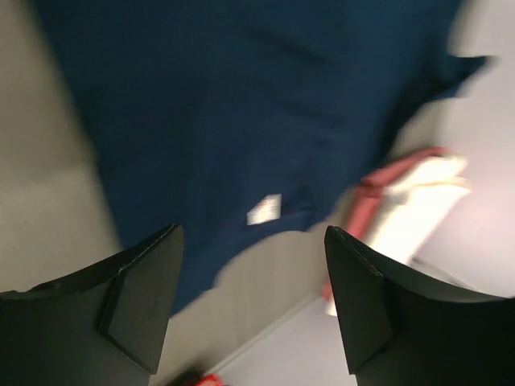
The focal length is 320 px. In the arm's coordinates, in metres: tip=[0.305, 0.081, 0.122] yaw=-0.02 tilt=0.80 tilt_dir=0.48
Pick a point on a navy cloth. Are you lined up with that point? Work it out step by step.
Navy cloth: pixel (217, 104)
Spot straight below the gripper: (158, 165)
Offset right in the image ≈ 0.049 m
Offset up in the image ≈ 0.033 m
Image right, in the arm's axes = (cos(yaw), sin(yaw)) = (cos(-0.02), sin(-0.02)) = (1.000, -0.020)
Image up, in the arm's axes = (-sin(yaw), cos(yaw)) = (0.020, 1.000)
Move = offset right * image right + offset up * image up = 0.049 * (1.000, -0.020) + 0.033 * (0.020, 1.000) = (0.050, 0.032) m
New position = tip + move = (0.305, 0.081) + (0.050, 0.032) = (0.355, 0.113) m
Length of the move = sqrt(0.050^2 + 0.032^2) = 0.059 m
Lined up (within 0.02 m)? 0.059 >= 0.02, so no
